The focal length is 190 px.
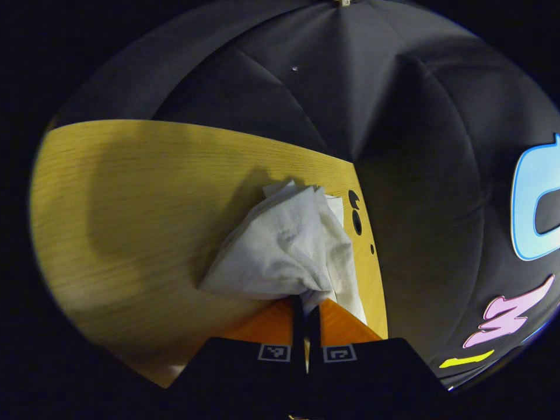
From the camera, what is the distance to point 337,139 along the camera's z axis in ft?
1.361

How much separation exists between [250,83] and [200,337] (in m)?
0.439

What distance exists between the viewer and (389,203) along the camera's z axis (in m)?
0.396

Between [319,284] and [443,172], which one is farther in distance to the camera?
[443,172]

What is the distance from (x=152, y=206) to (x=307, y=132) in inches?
16.20

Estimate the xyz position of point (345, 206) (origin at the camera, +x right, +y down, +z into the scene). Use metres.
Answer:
(0.115, -0.008, 0.313)

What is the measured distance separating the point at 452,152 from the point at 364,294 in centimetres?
37.4

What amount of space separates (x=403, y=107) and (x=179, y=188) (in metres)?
0.439

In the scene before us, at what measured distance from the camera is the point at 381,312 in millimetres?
403

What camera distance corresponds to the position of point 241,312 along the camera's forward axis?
9.7 cm

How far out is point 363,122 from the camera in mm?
365

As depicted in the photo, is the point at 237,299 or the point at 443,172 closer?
the point at 237,299

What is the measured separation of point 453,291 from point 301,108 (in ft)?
2.098

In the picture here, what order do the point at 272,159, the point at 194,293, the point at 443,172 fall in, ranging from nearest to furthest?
the point at 194,293, the point at 272,159, the point at 443,172

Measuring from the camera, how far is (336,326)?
3.11 inches

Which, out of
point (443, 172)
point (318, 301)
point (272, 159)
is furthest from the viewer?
point (443, 172)

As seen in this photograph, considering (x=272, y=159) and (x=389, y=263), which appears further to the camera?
(x=389, y=263)

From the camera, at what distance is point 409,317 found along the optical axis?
1.255ft

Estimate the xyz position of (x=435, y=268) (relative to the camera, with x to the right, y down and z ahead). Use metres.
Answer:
(0.368, 0.163, 0.312)

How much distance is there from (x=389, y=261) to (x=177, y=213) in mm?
513

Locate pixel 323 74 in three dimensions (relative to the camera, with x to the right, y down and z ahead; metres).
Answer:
(0.077, -0.334, 0.294)

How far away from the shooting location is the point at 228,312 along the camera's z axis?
0.090 meters

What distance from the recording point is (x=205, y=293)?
0.280ft
